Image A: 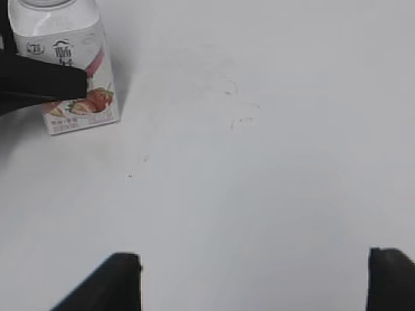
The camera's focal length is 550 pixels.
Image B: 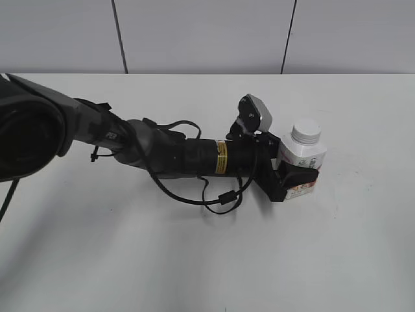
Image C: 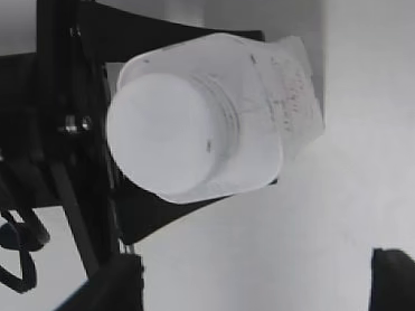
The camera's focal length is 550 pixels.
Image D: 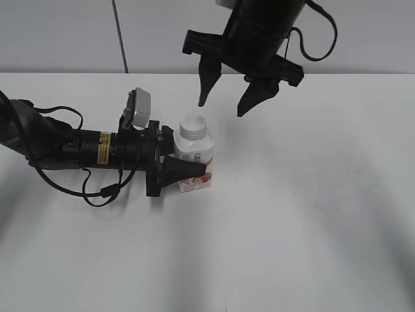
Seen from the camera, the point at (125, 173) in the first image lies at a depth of 16.5 in.
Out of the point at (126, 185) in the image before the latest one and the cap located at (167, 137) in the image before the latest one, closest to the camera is the cap located at (167, 137) in the image before the latest one.
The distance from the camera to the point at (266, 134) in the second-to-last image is 7.4 in.
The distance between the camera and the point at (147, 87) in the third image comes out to 6.7 in.
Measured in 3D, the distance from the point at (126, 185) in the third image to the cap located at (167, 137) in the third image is 3.0 in.
